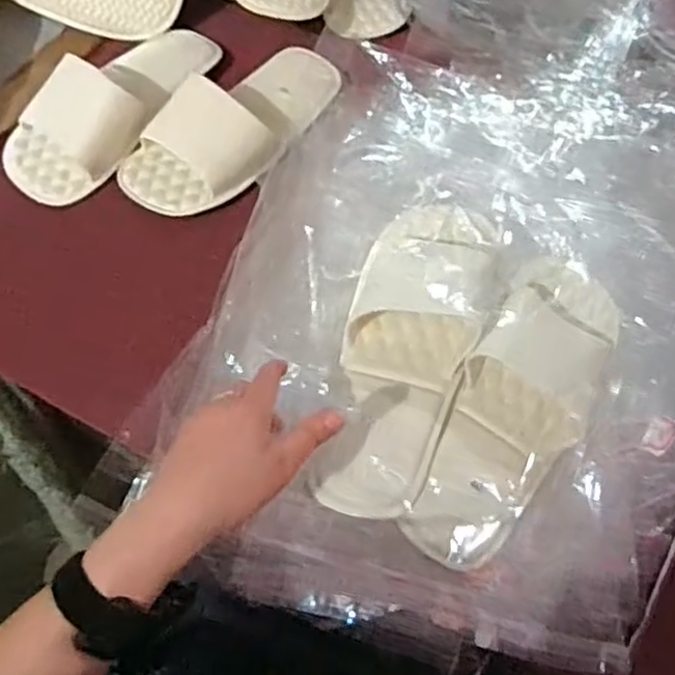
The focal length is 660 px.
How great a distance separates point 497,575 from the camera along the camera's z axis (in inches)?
19.46

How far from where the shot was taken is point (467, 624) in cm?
47.7

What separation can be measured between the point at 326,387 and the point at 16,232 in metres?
0.32

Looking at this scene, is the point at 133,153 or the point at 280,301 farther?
the point at 133,153

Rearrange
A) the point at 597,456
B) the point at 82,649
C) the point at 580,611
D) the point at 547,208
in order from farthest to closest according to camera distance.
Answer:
the point at 547,208, the point at 597,456, the point at 580,611, the point at 82,649

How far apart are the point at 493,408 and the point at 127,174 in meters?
0.40

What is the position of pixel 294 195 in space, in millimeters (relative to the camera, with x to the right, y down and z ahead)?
(-33, -117, 563)

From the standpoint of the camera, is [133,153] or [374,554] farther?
[133,153]

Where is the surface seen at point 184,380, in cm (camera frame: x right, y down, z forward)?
(-12.1, 3.5, 54.5)

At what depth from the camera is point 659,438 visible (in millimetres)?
521

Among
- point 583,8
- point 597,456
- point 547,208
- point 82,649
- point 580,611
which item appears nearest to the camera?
point 82,649

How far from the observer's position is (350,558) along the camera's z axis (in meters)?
0.49

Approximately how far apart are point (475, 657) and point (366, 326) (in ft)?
0.89

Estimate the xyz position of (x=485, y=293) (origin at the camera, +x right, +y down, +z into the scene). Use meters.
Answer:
(0.127, -0.036, 0.552)

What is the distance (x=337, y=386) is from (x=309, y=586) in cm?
15.6

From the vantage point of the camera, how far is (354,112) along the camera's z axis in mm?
624

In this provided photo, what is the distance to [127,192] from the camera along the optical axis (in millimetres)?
633

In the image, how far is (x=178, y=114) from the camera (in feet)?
2.12

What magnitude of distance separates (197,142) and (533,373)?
0.38 meters

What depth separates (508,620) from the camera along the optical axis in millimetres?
475

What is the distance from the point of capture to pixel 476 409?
0.53 m

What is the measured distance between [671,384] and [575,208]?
180 millimetres

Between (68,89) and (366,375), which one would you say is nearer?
(366,375)
